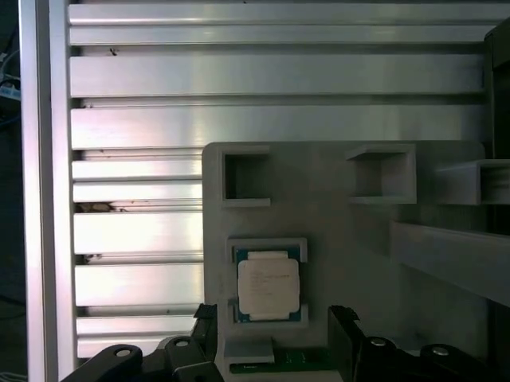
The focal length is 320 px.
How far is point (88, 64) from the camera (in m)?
0.236
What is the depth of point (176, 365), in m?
0.089
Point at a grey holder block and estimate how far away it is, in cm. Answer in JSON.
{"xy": [385, 167], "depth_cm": 22.7}
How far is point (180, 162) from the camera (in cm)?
23.9
